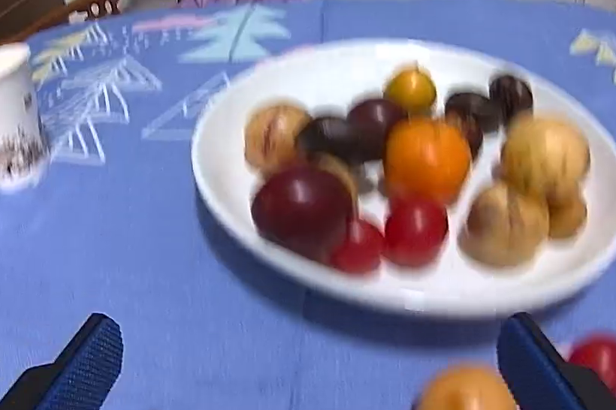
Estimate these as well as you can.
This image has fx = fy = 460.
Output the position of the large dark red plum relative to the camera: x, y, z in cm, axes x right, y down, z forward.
(-0.3, 0.6, 17.6)
